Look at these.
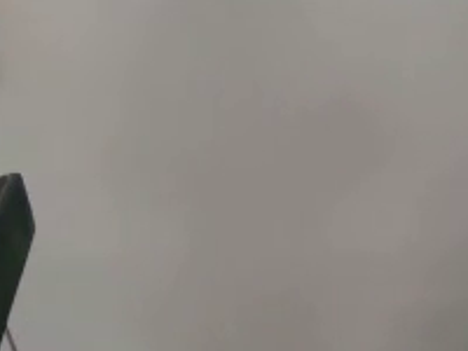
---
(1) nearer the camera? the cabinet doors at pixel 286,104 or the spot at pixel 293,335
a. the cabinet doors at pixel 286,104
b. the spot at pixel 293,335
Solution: a.
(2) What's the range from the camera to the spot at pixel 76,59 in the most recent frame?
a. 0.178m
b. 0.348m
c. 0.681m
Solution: b.
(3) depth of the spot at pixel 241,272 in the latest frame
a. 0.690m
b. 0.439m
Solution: b.
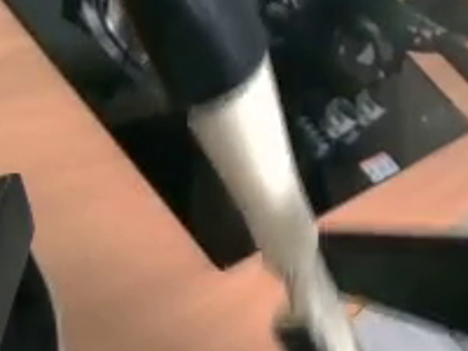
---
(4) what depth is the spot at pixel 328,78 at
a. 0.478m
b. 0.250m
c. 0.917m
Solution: c.
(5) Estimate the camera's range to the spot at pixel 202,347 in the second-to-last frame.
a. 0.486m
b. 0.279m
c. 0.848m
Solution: a.
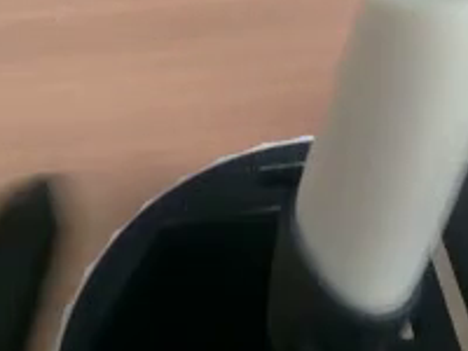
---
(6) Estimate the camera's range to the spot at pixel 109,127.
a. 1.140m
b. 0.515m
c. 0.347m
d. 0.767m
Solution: b.
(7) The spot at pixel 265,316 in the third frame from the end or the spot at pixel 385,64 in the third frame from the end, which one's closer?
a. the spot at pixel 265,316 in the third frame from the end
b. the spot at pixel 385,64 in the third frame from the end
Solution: b.
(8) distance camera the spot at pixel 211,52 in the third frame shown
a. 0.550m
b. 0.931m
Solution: a.
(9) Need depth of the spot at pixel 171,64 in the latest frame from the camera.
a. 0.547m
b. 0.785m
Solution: a.
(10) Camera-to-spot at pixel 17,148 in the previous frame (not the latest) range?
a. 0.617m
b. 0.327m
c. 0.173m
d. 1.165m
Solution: a.
